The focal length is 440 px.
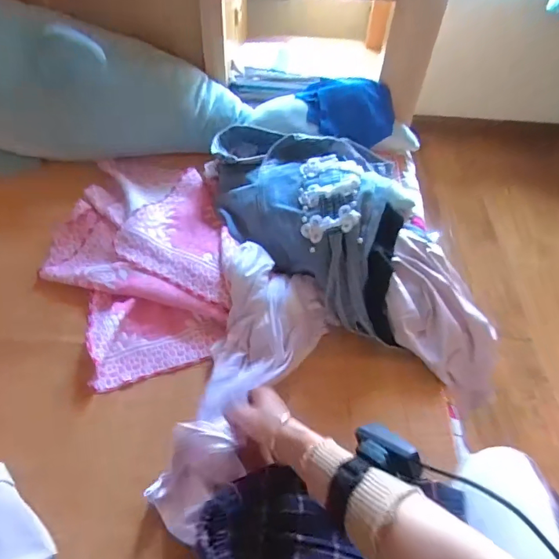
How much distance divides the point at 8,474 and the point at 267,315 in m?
0.382

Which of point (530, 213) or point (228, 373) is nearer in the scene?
point (228, 373)

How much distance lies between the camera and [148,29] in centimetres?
96.8

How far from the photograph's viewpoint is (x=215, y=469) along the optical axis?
1.713 ft

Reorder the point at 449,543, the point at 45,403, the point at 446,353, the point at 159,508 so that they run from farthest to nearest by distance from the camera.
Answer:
the point at 446,353
the point at 45,403
the point at 159,508
the point at 449,543

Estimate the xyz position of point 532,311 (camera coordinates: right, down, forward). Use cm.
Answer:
(71.4, 8.9, 124.9)

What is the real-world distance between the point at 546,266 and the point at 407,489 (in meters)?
1.245

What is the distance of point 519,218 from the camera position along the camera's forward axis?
1460 millimetres

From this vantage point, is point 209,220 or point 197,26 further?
point 197,26

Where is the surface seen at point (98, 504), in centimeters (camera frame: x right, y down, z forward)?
(-22.2, 27.7, 54.5)

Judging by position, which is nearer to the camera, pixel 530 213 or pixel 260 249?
pixel 260 249

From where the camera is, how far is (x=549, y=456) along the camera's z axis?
3.505 feet

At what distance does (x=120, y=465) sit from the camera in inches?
22.34

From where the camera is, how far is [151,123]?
902 millimetres

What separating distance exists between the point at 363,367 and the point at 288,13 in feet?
4.207

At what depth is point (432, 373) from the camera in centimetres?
67.0

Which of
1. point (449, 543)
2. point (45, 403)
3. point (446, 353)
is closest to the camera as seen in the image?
point (449, 543)

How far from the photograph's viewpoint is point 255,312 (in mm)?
649

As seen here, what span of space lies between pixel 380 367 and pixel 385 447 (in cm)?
25.6

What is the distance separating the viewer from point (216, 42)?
92.5 cm

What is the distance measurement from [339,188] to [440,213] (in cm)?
95.9

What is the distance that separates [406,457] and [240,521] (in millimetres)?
238

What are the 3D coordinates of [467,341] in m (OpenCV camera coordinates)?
(0.303, 0.100, 0.714)
